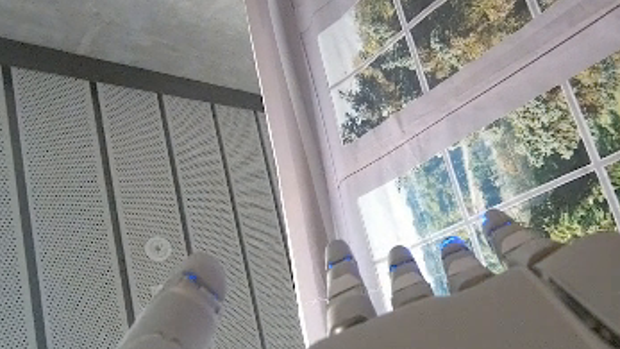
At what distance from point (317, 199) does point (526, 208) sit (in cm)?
40.9

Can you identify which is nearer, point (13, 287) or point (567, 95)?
point (567, 95)

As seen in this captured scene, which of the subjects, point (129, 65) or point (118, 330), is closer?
point (118, 330)

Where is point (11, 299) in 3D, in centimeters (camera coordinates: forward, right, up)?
(114.5, -69.6, -28.6)

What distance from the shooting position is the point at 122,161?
1416mm

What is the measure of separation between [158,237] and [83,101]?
439 mm

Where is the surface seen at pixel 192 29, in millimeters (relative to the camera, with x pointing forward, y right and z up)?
(1456, -357, 425)

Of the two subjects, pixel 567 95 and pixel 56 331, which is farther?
pixel 56 331

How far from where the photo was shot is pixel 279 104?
2.924ft

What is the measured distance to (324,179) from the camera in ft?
2.646

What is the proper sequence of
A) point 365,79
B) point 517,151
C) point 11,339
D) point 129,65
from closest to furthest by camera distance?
point 517,151
point 365,79
point 11,339
point 129,65

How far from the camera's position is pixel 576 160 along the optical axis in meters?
0.468

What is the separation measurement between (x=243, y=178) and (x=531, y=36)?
1.245 m

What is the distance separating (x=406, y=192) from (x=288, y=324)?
98.7cm

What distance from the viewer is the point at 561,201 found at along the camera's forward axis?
476 millimetres

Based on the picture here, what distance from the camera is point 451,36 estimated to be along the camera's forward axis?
624 millimetres

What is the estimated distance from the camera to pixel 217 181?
5.122 feet

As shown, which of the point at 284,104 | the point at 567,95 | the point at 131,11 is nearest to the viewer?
the point at 567,95

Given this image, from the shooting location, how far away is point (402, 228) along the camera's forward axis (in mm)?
661

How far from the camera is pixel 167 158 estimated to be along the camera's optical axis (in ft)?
4.903

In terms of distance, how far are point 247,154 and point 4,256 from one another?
75.4 centimetres

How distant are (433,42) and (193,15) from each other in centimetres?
95.7

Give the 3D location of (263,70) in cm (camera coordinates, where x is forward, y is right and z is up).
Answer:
(94.6, -9.0, 20.7)
